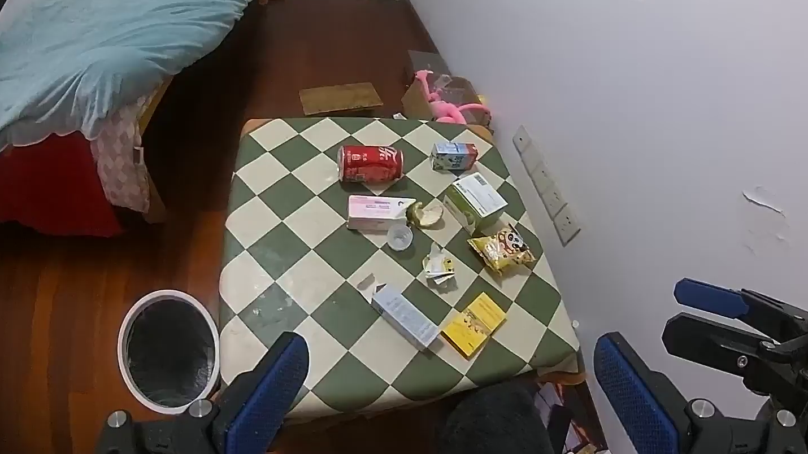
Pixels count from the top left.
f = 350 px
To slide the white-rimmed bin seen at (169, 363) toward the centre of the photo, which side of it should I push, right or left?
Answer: left
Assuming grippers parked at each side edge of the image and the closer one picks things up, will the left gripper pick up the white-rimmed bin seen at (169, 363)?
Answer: yes
